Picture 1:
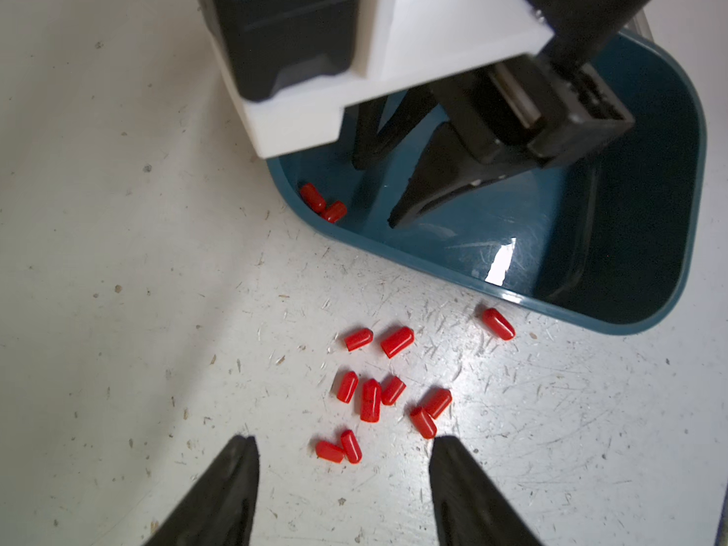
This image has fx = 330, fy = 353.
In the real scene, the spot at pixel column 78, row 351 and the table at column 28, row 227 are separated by 74 mm, point to point.
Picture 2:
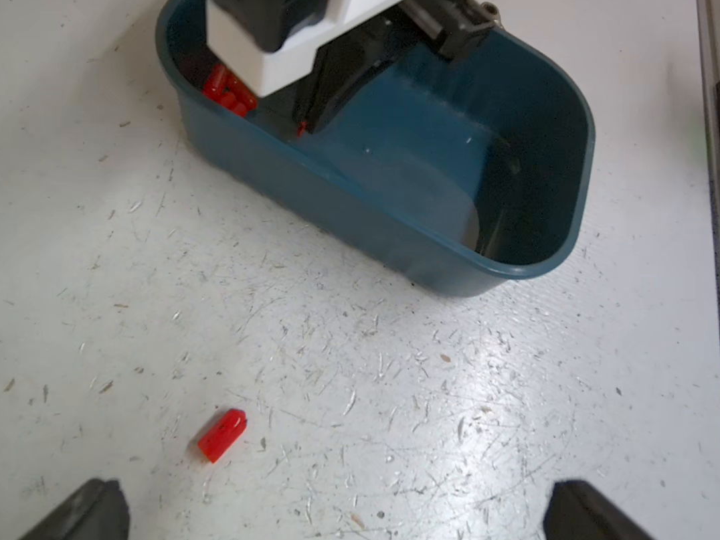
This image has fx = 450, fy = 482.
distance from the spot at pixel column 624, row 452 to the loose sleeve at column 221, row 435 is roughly 231 mm
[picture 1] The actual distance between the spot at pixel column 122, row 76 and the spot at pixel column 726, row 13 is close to 500 mm.
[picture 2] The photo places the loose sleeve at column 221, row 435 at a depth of 209 mm.
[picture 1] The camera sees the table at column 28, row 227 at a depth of 181 mm.
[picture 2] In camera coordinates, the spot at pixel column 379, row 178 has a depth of 297 mm.
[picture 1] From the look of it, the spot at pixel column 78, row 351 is 183 mm from the camera.
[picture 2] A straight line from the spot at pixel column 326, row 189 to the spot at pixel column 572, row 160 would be 158 mm long.
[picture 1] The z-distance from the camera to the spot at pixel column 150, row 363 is 190 mm.
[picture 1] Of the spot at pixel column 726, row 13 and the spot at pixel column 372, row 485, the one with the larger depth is the spot at pixel column 726, row 13.
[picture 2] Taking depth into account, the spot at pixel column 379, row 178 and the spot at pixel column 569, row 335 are 153 mm apart.
